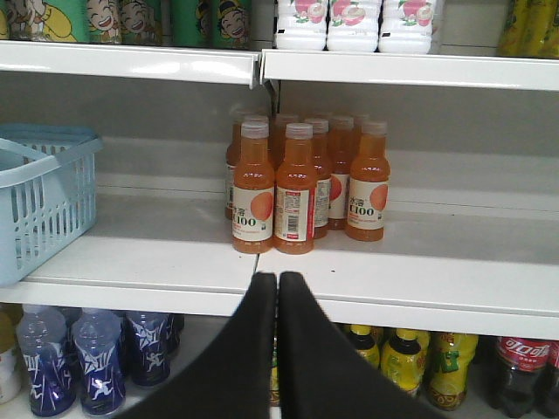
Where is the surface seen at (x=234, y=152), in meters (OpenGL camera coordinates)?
(-0.074, 0.076, -0.749)

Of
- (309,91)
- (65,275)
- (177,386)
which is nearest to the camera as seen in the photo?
(177,386)

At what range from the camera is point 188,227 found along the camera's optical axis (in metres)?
0.76

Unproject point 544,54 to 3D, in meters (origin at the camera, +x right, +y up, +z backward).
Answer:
(0.380, 0.201, -0.614)

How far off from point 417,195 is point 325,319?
0.82 m

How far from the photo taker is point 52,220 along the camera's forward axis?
0.61 meters

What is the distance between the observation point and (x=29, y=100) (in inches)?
33.73

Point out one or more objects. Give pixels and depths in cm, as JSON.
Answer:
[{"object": "dark cola bottle", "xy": [524, 358], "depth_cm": 71.4}]

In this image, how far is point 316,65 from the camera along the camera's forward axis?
17.92 inches

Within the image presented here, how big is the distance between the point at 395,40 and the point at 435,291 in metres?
0.33

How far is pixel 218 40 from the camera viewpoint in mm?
732

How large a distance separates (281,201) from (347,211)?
0.15m

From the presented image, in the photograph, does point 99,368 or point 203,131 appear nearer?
point 99,368

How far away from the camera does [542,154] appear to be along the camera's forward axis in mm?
820

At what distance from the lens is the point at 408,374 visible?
2.159ft

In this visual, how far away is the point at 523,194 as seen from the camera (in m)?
0.85

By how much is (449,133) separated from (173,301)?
58.9 centimetres

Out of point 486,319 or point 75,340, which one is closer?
point 486,319
